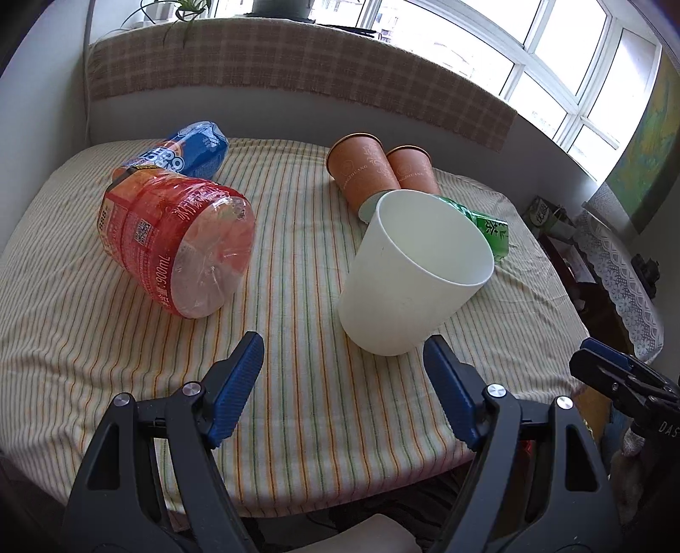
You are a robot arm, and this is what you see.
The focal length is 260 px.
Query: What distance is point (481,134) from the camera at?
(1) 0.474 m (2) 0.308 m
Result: (1)
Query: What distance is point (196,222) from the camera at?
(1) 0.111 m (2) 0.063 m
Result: (1)
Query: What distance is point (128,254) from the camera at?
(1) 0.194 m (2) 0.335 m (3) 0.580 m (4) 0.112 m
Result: (4)
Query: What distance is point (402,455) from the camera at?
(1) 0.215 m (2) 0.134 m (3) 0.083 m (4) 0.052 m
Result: (2)
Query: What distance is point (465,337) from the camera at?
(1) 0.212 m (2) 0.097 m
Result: (1)
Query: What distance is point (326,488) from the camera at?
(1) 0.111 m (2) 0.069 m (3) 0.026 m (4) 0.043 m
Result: (1)
